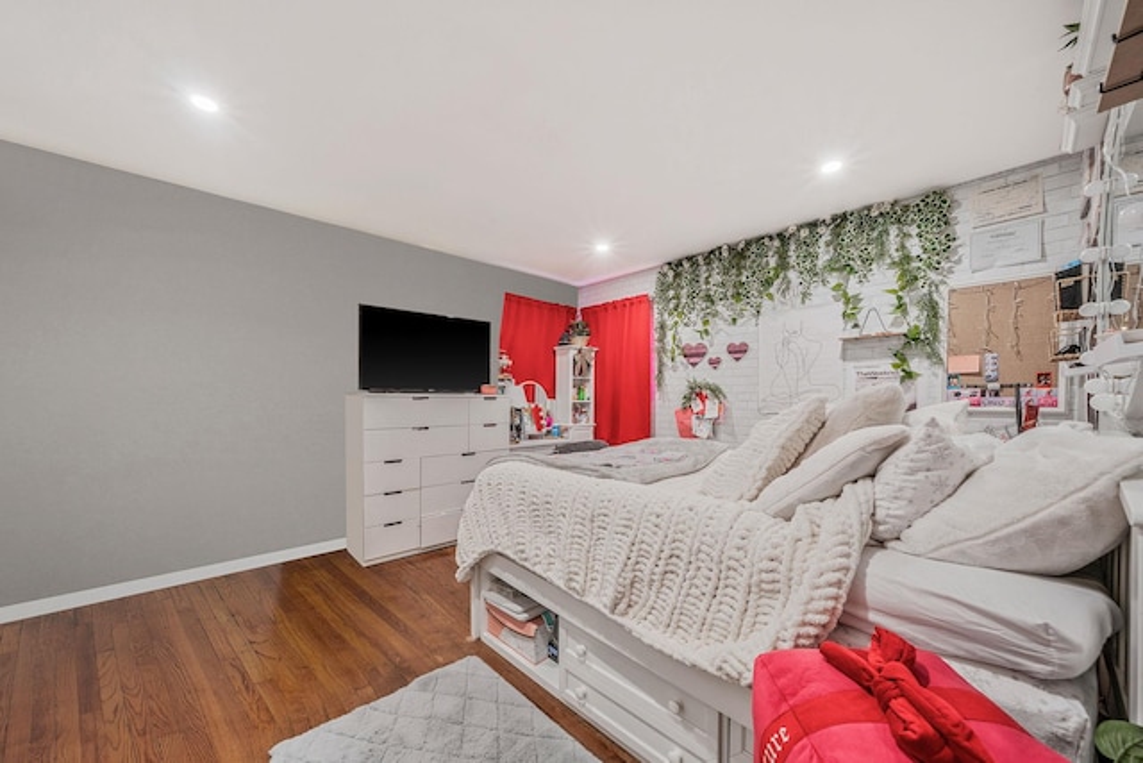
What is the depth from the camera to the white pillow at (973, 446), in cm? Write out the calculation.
Opposite edges: (953, 442), (1002, 442)
Actual size across the view ≈ 18.2 cm
Size in the image = 1002 - 953 = 49 px
Focal length ≈ 450 px
Depth = focal length × actual size / size in the image = 450 × 18.2 / 49 = 167.1 cm
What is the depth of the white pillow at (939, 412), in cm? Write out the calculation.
Opposite edges: (906, 413), (967, 420)
Actual size across the view ≈ 27.8 cm
Size in the image = √((967 - 906)² + (420 - 413)²) = 61 px
Depth = focal length × actual size / size in the image = 450 × 27.8 / 61 = 205.1 cm
